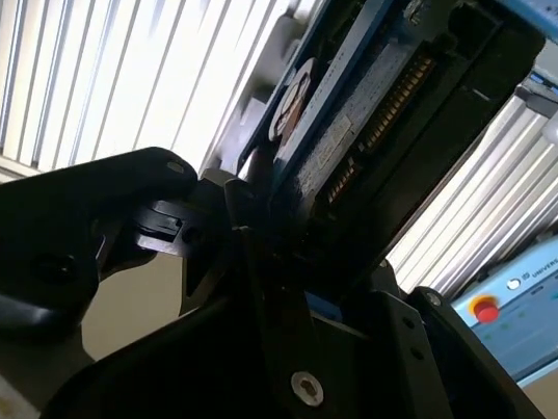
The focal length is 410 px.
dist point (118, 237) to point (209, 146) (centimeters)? 38.4 centimeters.
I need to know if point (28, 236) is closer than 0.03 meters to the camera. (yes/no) No.
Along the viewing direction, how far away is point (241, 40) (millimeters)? 414 millimeters.
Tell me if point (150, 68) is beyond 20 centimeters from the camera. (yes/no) Yes.
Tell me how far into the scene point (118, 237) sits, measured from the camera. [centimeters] 10.1 centimeters.
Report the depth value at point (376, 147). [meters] 0.100 meters.
